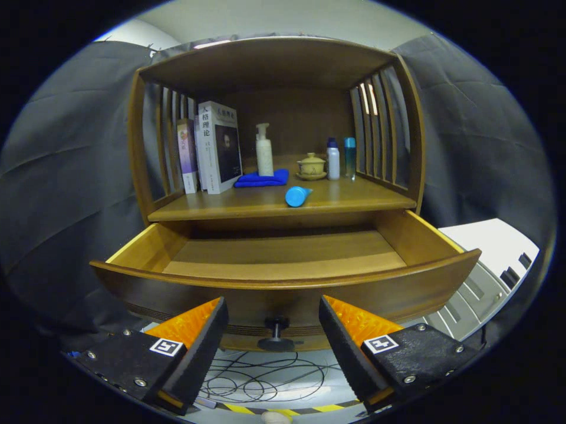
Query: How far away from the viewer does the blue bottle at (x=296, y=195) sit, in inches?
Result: 12.0 inches
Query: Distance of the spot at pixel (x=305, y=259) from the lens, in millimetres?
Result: 358 millimetres
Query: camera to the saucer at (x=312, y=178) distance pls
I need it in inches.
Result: 20.4 inches
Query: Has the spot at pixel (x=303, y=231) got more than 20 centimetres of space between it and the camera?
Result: yep
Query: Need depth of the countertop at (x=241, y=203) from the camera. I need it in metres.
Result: 0.352 metres
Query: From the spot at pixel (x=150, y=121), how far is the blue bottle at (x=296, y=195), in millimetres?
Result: 986 millimetres
